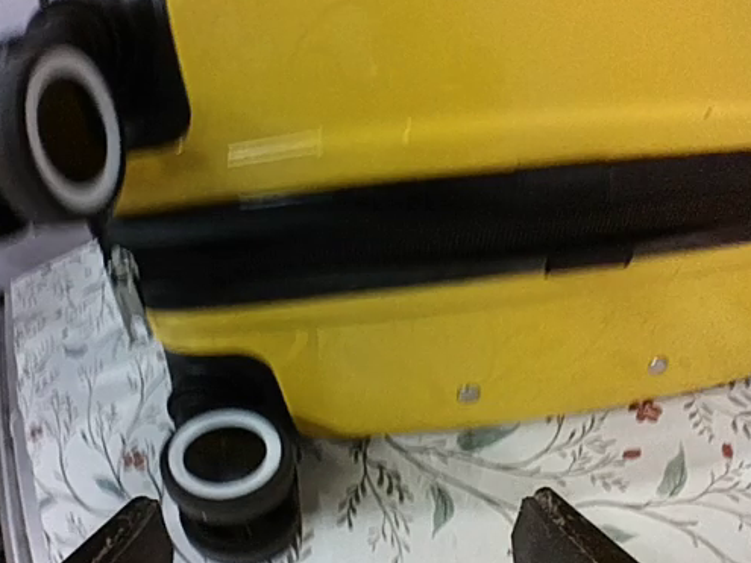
What is the lateral distance, with direction, from the gripper tips to the black wheel located at (246,544)? [inches]
left: 1.4 inches
How far forward, along the gripper's axis, is the black wheel located at (246,544) from the tips of the jaws? [inches]
roughly 2.2 inches
Where is the black wheel located at (246,544) vertically relative to where my hand is pointing, in the wrist camera image? [inches]
down: 3.7 inches
